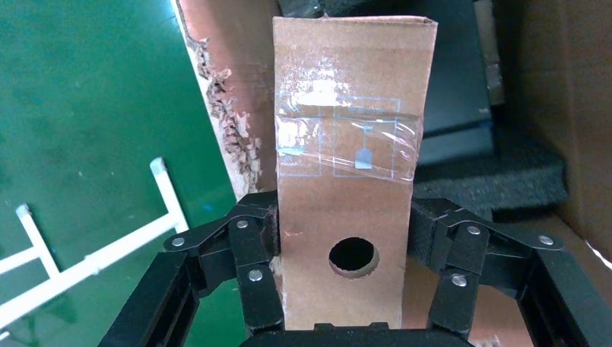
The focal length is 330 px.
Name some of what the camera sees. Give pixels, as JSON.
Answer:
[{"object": "box", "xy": [352, 170]}]

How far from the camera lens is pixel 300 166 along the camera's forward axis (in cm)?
12.9

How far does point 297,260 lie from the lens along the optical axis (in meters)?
0.143

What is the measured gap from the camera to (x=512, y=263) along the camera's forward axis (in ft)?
0.347

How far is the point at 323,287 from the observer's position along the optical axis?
14.5 cm

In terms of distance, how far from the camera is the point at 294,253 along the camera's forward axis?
0.464 ft

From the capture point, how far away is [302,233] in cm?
13.8

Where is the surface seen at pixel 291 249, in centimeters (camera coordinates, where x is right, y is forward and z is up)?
(-0.6, 14.1, -3.3)

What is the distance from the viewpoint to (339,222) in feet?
0.443

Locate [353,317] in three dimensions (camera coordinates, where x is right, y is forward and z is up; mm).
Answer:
(21, 148, -65)

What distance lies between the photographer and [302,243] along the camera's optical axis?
14.0 centimetres
